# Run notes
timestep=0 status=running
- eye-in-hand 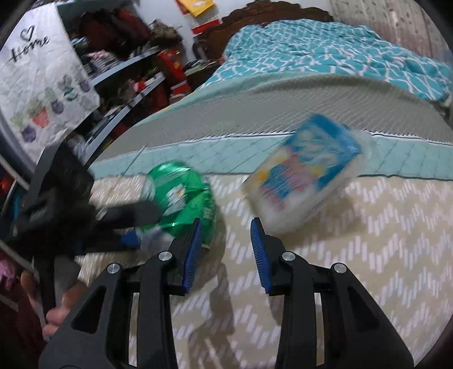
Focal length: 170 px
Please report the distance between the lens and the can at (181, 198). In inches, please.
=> 5.9
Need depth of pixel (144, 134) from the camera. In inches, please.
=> 19.0
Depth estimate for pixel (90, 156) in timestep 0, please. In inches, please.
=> 33.7
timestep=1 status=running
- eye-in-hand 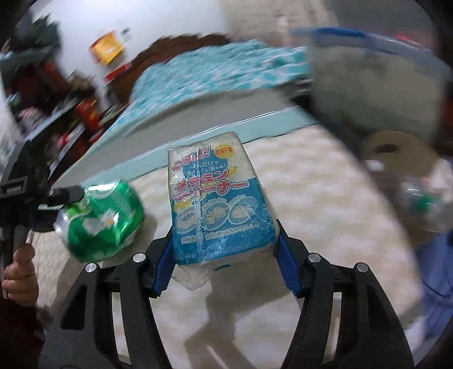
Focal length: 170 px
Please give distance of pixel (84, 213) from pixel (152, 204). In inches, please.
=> 4.0
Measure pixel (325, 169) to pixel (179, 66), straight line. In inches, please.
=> 79.8
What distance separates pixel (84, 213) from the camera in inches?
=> 5.0
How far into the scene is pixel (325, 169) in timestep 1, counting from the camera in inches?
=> 7.2
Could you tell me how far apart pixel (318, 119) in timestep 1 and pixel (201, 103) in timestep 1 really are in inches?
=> 15.3
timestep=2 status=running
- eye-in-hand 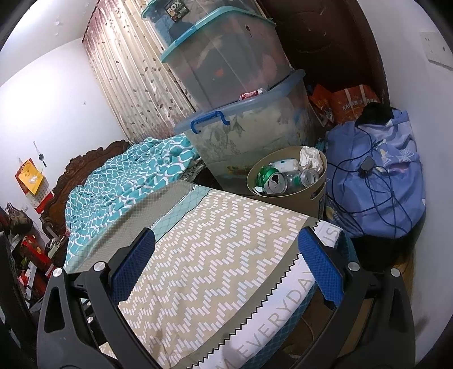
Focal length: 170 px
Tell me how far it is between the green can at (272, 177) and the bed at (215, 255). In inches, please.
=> 8.7
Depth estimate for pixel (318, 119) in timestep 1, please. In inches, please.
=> 20.0
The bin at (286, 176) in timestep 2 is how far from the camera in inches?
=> 16.1
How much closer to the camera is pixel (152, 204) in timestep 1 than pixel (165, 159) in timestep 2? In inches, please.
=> 32.2
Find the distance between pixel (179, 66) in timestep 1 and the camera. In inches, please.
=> 63.1
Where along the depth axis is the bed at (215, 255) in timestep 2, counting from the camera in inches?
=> 11.1
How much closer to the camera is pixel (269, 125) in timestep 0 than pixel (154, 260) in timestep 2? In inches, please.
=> 2.2
